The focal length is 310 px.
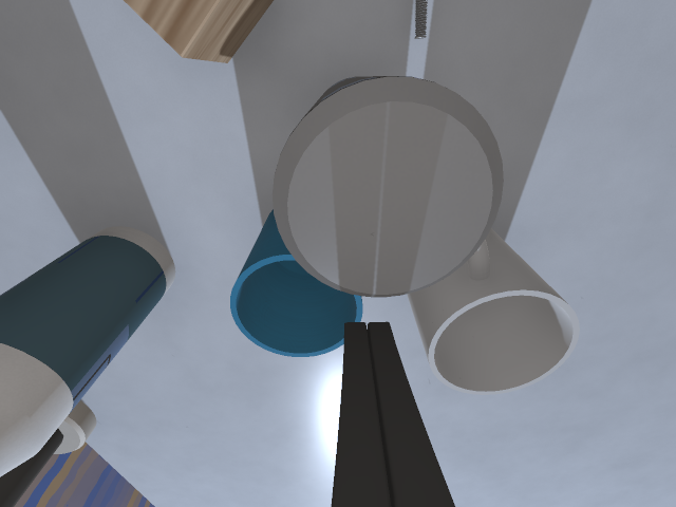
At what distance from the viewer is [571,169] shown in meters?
0.197

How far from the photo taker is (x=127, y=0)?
109 mm

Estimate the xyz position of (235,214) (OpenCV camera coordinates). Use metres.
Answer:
(-0.071, -0.027, 0.212)

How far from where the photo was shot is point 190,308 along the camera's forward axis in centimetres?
25.4

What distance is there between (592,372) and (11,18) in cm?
49.3

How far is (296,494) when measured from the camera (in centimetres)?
41.7

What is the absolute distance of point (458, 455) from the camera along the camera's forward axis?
1.206ft

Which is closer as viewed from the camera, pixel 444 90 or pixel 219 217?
pixel 444 90

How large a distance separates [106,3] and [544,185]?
270 mm

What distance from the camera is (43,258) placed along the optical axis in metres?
0.230

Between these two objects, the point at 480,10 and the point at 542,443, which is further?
the point at 542,443

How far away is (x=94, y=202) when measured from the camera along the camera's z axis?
0.681 ft

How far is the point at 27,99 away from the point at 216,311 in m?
0.175

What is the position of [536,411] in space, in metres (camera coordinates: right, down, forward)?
(0.210, 0.167, 0.324)

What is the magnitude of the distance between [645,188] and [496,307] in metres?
0.124

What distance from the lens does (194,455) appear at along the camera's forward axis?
0.367 meters

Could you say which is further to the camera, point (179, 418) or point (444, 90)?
point (179, 418)

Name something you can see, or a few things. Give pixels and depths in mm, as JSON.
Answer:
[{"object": "bottle", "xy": [71, 331], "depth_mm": 148}, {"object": "mug", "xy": [288, 302], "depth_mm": 200}, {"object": "can", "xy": [387, 185], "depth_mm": 65}, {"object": "bolt", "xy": [420, 18], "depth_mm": 152}]
